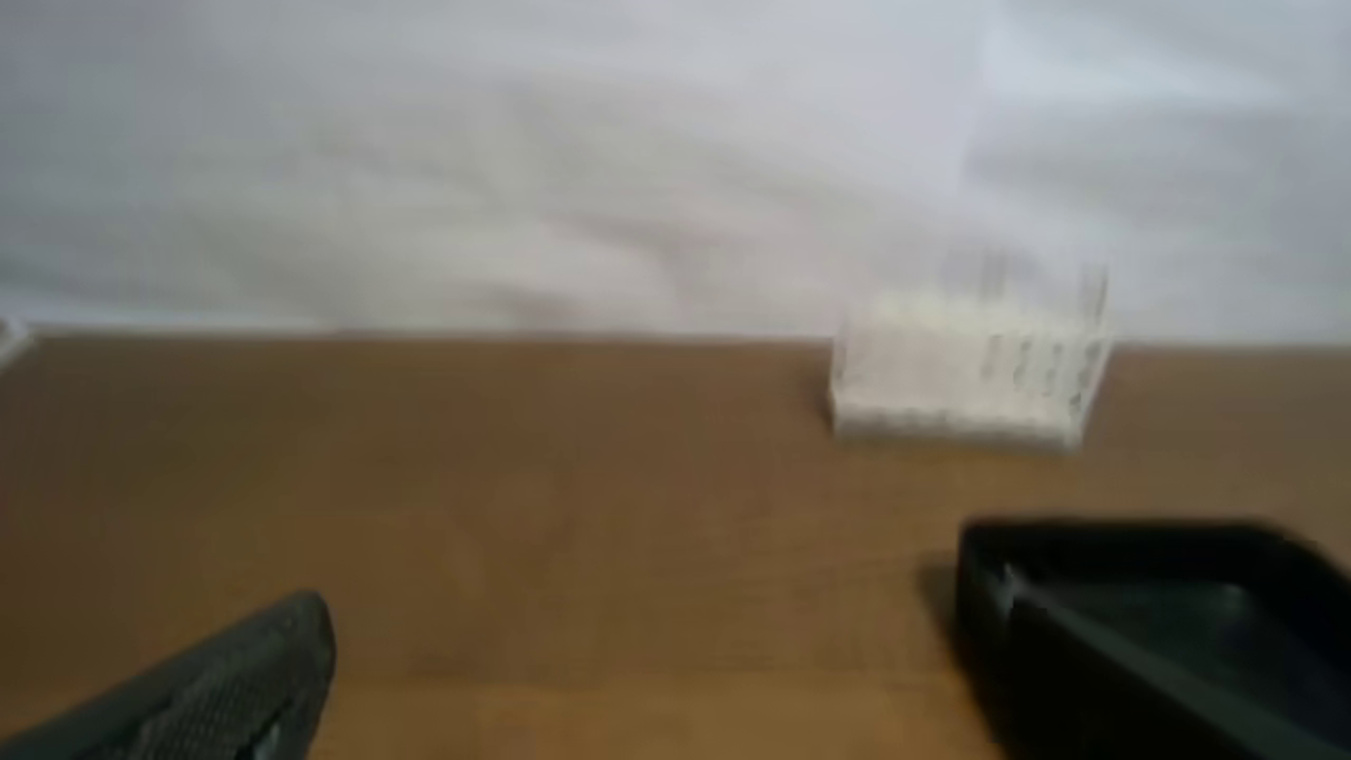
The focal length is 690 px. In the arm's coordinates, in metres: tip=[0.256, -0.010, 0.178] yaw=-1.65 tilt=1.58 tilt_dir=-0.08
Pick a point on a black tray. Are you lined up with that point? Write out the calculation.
Black tray: at (1155, 632)
Going straight down, the gripper lands: below the image
Offset right in the image ≈ 0.248 m
Offset up in the image ≈ 0.184 m
Image right, in the arm's axes = (cos(yaw), sin(yaw)) = (cos(-1.65), sin(-1.65)) = (-0.079, -0.997)
Image up, in the arm's axes = (-sin(yaw), cos(yaw)) = (0.997, -0.079)
Move = offset right * image right + offset up * image up = 0.248 * (-0.079, -0.997) + 0.184 * (0.997, -0.079) = (0.164, -0.262) m
New position = tip + move = (0.256, -0.010) + (0.164, -0.262) = (0.420, -0.272) m
Length of the move = sqrt(0.164^2 + (-0.262)^2) = 0.309 m
Lined up (within 0.02 m)? 0.309 >= 0.02, so no
